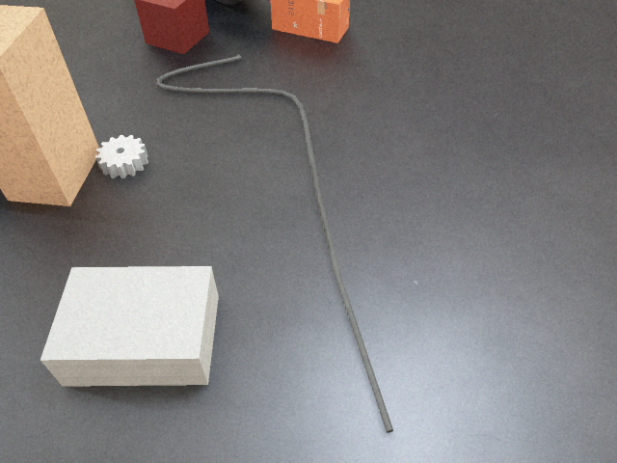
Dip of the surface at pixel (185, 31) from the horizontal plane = 90 degrees
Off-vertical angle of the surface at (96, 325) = 90 degrees
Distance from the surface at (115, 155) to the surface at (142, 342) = 14.9 cm
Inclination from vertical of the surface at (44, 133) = 0 degrees
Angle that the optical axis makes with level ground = 50 degrees
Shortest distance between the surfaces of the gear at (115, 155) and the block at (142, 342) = 8.8 cm
